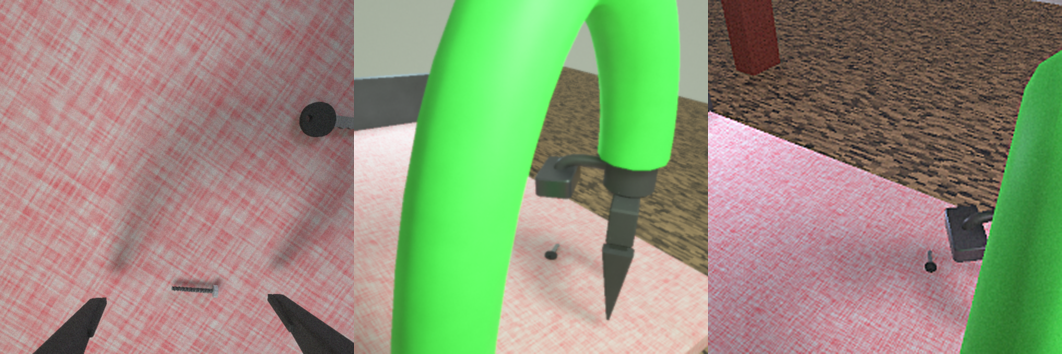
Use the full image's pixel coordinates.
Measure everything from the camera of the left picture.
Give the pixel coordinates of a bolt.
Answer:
(198, 290)

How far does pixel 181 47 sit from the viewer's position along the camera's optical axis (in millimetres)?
150

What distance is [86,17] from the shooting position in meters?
0.147

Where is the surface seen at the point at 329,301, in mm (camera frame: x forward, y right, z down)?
(170, 96, 78)

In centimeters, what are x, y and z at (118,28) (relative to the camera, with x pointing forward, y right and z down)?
(14.8, -3.2, -8.1)

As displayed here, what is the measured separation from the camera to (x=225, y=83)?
153mm

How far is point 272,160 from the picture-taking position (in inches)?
6.26

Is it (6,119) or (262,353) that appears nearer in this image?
(6,119)

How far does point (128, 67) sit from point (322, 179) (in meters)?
0.130

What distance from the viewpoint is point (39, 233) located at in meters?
0.159

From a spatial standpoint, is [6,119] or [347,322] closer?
[6,119]

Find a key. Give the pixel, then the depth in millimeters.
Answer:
(322, 120), 154 millimeters

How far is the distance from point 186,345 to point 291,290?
0.074 m

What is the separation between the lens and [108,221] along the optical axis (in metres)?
0.159

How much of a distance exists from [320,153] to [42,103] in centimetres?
16.2

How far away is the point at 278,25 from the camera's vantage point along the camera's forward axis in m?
0.151

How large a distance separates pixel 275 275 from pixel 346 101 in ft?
0.366

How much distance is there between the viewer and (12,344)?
0.542 ft
